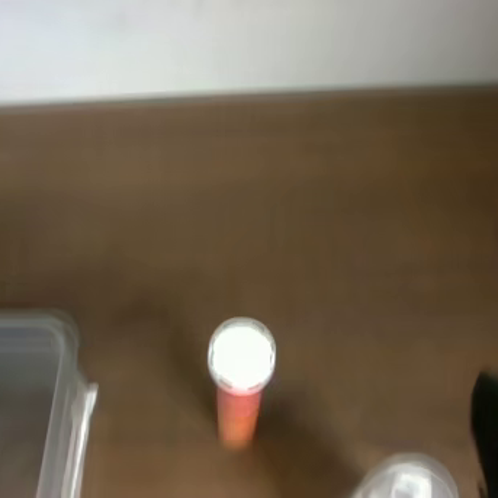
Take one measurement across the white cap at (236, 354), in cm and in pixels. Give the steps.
Physical span ~ 3.4 cm
Opposite edges: (208, 354), (275, 354)
Span in pixels = 275 - 208 = 67 px
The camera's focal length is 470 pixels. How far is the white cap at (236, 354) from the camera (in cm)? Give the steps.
Distance = focal length * physical span / span in pixels = 470 * 3.4 / 67 = 23.9 cm
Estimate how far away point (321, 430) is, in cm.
34.9
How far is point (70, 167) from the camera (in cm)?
51.8
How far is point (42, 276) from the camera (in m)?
0.436
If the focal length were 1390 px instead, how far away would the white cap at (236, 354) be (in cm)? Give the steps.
Distance = focal length * physical span / span in pixels = 1390 * 3.4 / 67 = 70.5 cm
